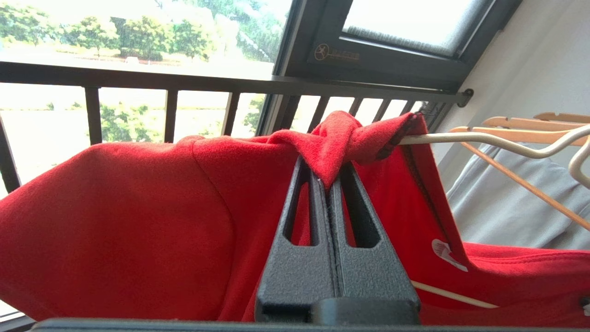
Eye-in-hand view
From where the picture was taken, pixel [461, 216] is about 72.6 centimeters away.
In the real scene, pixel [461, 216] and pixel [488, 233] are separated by 7.5 centimeters, point to point.
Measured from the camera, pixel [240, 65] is 59.8 centimeters away.
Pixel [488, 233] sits 66.0 centimeters from the camera.
